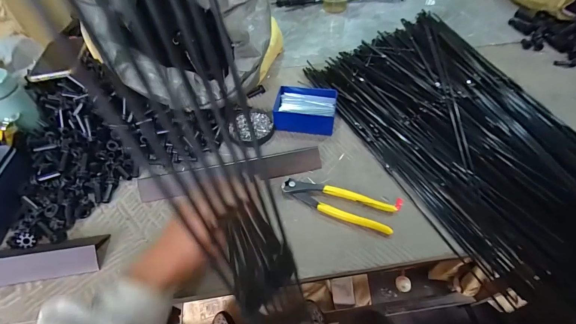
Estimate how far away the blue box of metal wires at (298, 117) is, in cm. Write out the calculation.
Opposite edges: (272, 111), (335, 111)
True span across the view ≈ 11.6 cm
Apparent span = 335 - 272 = 63 px
Focal length ≈ 270 px
Distance = focal length * true span / apparent span = 270 * 11.6 / 63 = 49.7 cm
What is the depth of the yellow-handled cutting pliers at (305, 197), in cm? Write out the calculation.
Opposite edges: (288, 178), (394, 212)
True span across the view ≈ 16.1 cm
Apparent span = sqrt((394 - 288)^2 + (212 - 178)^2) = 111 px
Distance = focal length * true span / apparent span = 270 * 16.1 / 111 = 39.2 cm
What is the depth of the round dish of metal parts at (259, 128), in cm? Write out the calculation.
Opposite edges: (228, 129), (274, 129)
True span across the view ≈ 8.4 cm
Apparent span = 274 - 228 = 46 px
Distance = focal length * true span / apparent span = 270 * 8.4 / 46 = 49.3 cm
